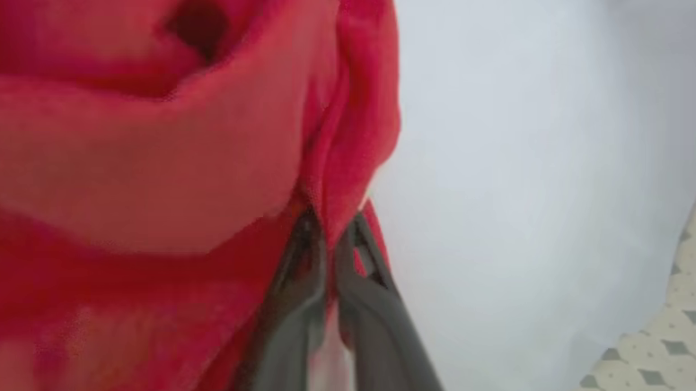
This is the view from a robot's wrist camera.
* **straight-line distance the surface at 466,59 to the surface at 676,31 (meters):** 0.061
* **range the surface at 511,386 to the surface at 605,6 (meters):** 0.130
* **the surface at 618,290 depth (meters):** 0.153
